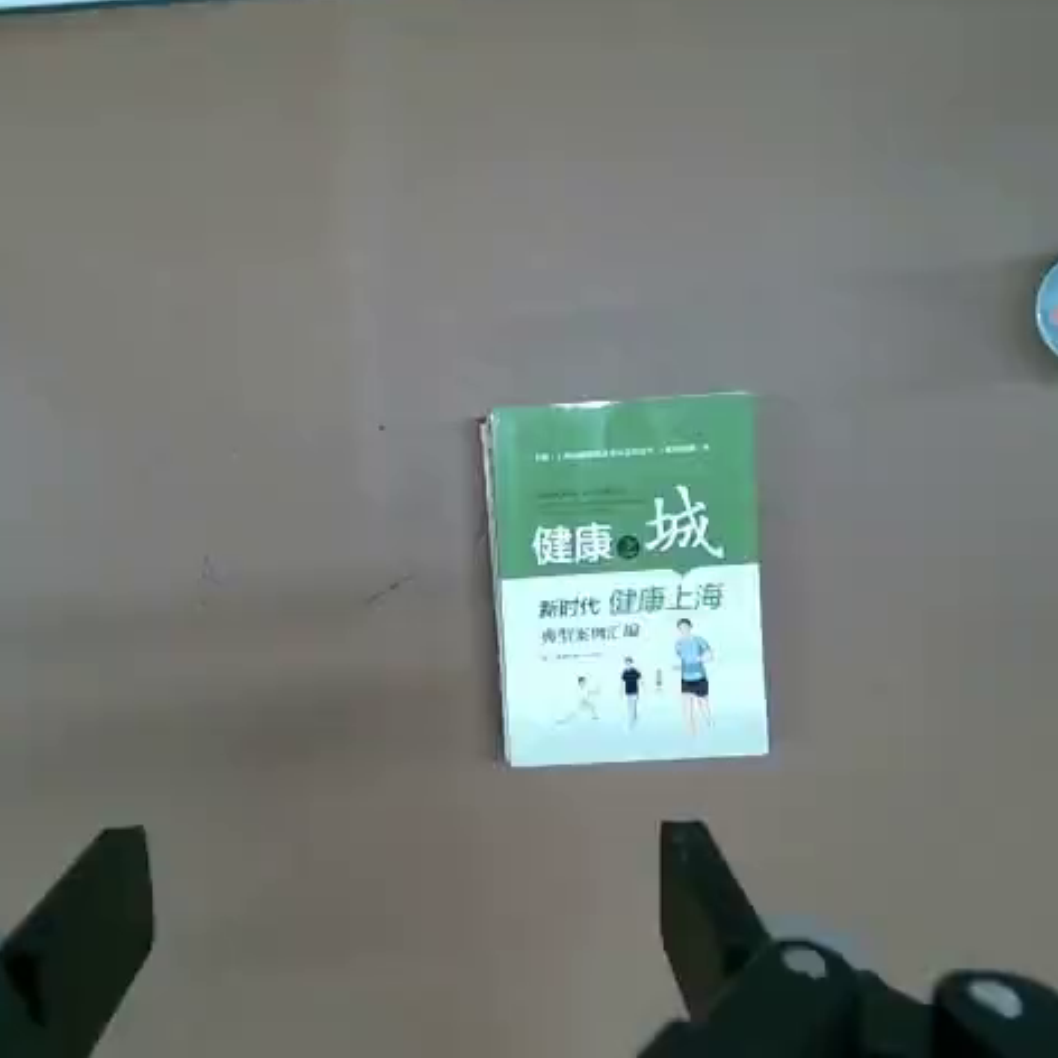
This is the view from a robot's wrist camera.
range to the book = 567 mm.
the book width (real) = 173 mm.
